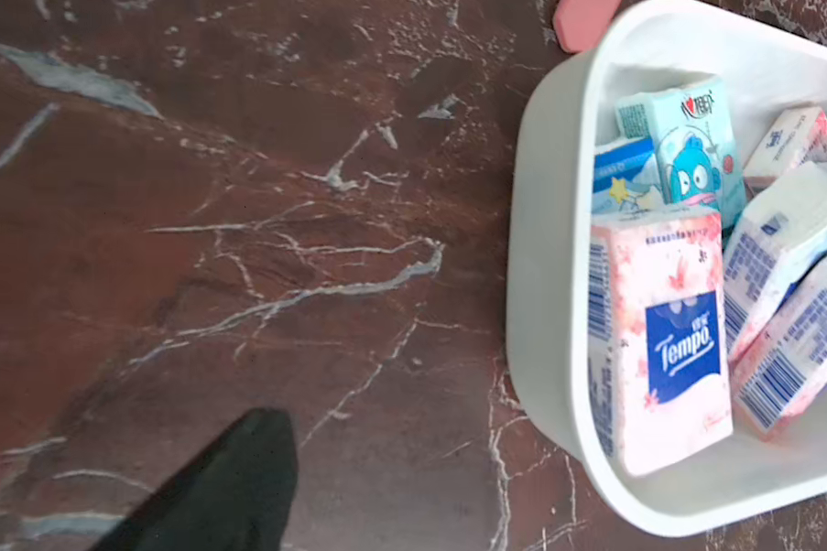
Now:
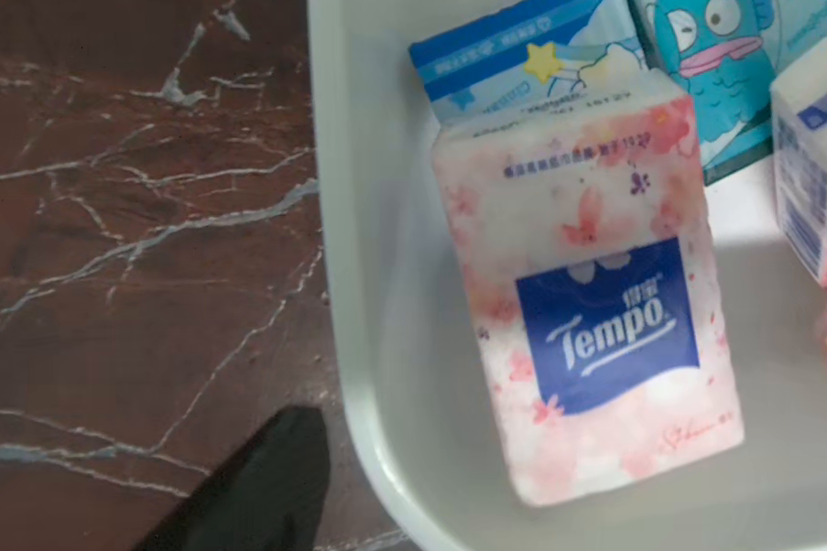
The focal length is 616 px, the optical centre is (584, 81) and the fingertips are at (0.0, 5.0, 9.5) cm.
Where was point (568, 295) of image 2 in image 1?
[668, 320]
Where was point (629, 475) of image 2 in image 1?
[686, 449]
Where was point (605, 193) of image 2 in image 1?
[688, 260]
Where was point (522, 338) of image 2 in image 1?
[644, 347]
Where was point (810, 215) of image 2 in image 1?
[742, 296]
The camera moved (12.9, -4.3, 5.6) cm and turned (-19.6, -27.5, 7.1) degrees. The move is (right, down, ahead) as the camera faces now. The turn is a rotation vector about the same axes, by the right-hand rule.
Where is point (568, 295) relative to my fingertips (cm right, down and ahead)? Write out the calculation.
In image 1: (668, 320)
Lens distortion: small
Without the rotation = (668, 320) rotated by (19.6, 27.5, -7.1) degrees = (1023, 86)
Parallax in x = 1023 - 568 = 455 px
Pixels from centre = 1023 - 584 = 439 px
Depth = (focal length * move right - pixels from centre * move ahead) / parallax = (616 * 12.9 - 439 * 5.6) / 455 = (7946.4 - 2458.4) / 455 = 5488 / 455 = 12.1 cm
Right of the camera ≈ -0.3 cm
Down from the camera ≈ 3.9 cm
Offset = (right, down, depth) - fingertips = (-0.3, 3.9, 12.1) - (0.0, 5.0, 9.5) = (-0.3, -1.1, 2.6) cm
Would the fingertips close on that exact spot? no
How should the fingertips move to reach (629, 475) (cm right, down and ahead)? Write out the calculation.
In image 1: (686, 449)
Lens distortion: small
Without the rotation = (686, 449) rotated by (19.6, 27.5, -7.1) degrees = (1044, 215)
Parallax in x = 1044 - 629 = 415 px
Pixels from centre = 1044 - 584 = 460 px
Depth = (focal length * move right - pixels from centre * move ahead) / parallax = (616 * 12.9 - 460 * 5.6) / 415 = (7946.4 - 2576) / 415 = 5370.4 / 415 = 12.9 cm
Right of the camera ≈ 0.9 cm
Down from the camera ≈ 7.7 cm
Offset = (right, down, depth) - fingertips = (0.9, 7.7, 12.9) - (0.0, 5.0, 9.5) = (0.9, 2.7, 3.4) cm
Would the fingertips close on that exact spot? no
